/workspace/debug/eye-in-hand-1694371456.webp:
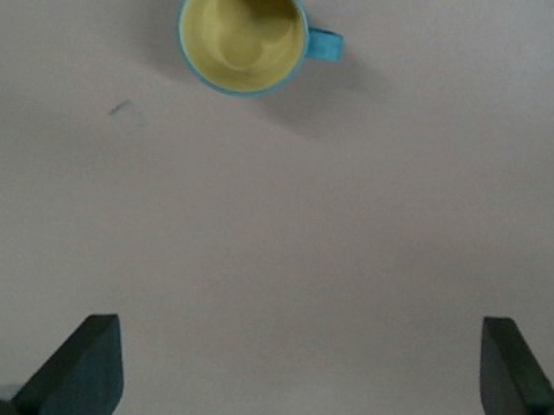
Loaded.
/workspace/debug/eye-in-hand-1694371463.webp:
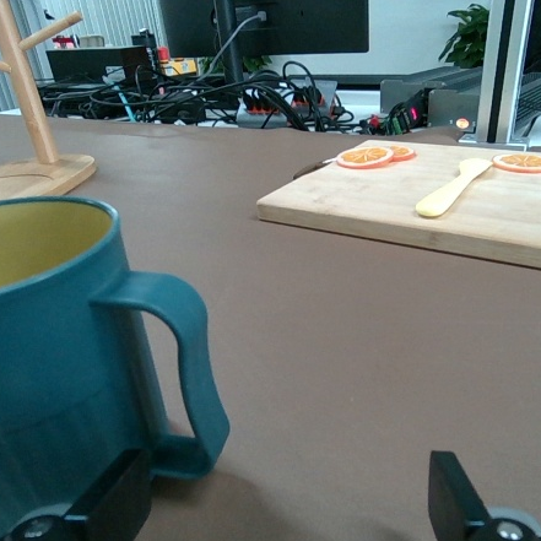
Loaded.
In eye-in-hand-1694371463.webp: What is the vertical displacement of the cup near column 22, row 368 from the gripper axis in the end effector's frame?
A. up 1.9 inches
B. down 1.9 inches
A
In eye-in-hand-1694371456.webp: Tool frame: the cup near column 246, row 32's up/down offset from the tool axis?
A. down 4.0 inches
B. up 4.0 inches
B
